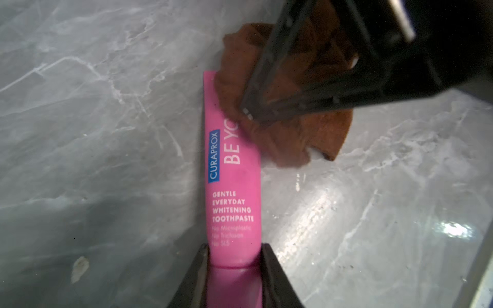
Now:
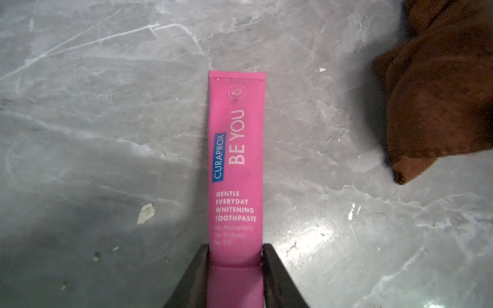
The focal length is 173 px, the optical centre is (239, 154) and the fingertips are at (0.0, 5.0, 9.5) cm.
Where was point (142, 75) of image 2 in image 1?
[39, 123]
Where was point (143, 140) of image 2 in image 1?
[57, 191]
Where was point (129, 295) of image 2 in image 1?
out of view
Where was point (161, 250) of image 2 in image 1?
[106, 301]
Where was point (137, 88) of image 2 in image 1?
[38, 140]
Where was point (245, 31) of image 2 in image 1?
[142, 40]
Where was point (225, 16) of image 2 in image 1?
[117, 32]
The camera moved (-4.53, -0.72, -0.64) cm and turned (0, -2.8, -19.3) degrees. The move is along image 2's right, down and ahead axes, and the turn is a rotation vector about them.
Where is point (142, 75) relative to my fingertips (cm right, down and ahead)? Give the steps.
Same point in image 1: (39, 123)
Lens distortion: small
Corrected for the turn = (39, 123) rotated by (0, 2.8, 19.3) degrees = (78, 65)
Disparity in x = 78 - 142 = -64 px
Pixels from centre = 78 - 239 = -161 px
Depth = (focal length * move right - pixels from centre * move ahead) / disparity = (173 * (-4.53) - (-161) * (-0.64)) / (-64) = (-783.69 - 103.04) / (-64) = -886.73 / (-64) = 13.9 cm
Right of the camera ~ -7.8 cm
Down from the camera ~ -6.0 cm
Offset = (right, down, depth) - fingertips = (-7.8, -6.0, 13.9) - (0.0, 5.0, 9.5) = (-7.8, -11.0, 4.4) cm
Is that point where the fingertips would close? no
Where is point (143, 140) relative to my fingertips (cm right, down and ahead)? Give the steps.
Same point in image 1: (57, 191)
Lens distortion: small
Corrected for the turn = (57, 191) rotated by (0, 2.8, 19.3) degrees = (72, 131)
Disparity in x = 72 - 143 = -71 px
Pixels from centre = 72 - 239 = -167 px
Depth = (focal length * move right - pixels from centre * move ahead) / disparity = (173 * (-4.53) - (-167) * (-0.64)) / (-71) = (-783.69 - 106.88) / (-71) = -890.57 / (-71) = 12.5 cm
Right of the camera = (x - centre x) * depth / focal length = (143 - 239) * 12.5 / 173 = -6.9 cm
Down from the camera = (y - centre y) * depth / focal length = (140 - 154) * 12.5 / 173 = -1.0 cm
Offset = (right, down, depth) - fingertips = (-6.9, -1.0, 12.5) - (0.0, 5.0, 9.5) = (-6.9, -6.0, 3.0) cm
Is that point where the fingertips would close? no
